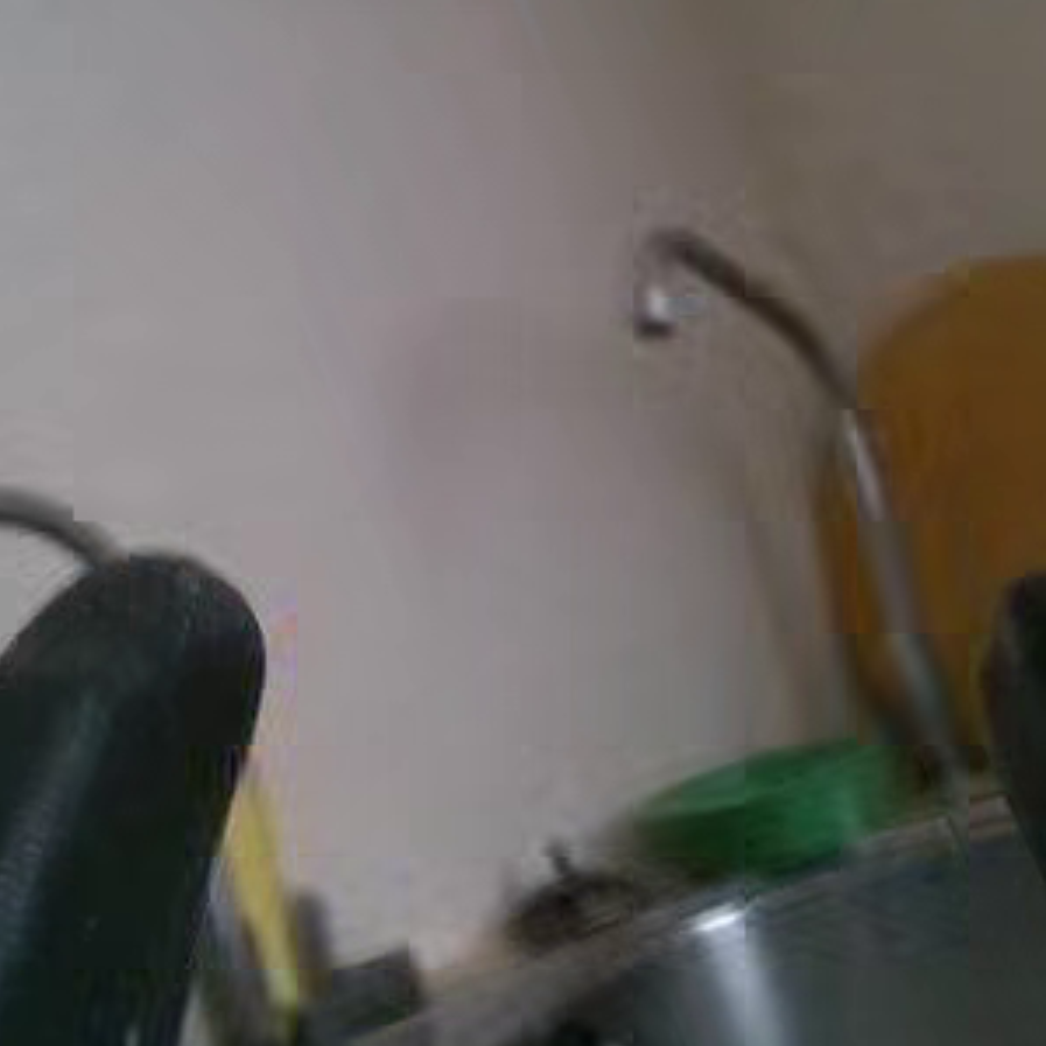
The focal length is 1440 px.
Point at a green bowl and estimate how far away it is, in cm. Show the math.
Pixel: (774, 813)
Endpoints: (642, 846), (890, 784)
Apparent size = sqrt((890 - 642)^2 + (846 - 784)^2) = 256 px
True size ≈ 13.6 cm
Distance from the camera = focal length * true size / apparent size = 1440 * 13.6 / 256 = 76.5 cm
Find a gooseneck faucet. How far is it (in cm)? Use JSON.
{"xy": [673, 253], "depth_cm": 73.2}
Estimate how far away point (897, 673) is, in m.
0.825
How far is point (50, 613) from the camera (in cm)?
8.9
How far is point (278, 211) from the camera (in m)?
0.813
